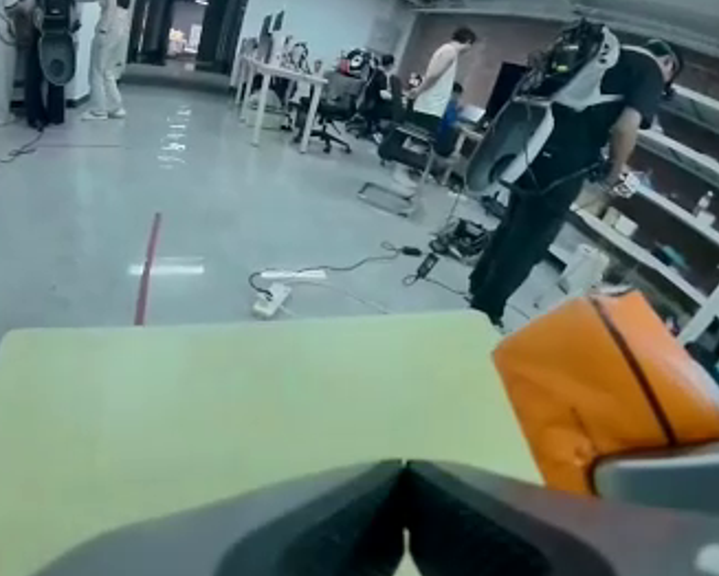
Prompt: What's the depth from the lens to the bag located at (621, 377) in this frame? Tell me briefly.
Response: 4.6 in.

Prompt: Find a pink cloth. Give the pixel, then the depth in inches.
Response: No pink cloth in view, so I can't say.

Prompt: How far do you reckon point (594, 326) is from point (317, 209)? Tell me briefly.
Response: Around 83.7 in.

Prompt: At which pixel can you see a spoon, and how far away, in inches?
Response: I don't see any spoon in this image.

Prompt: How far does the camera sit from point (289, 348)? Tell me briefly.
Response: 22.0 in from the camera.

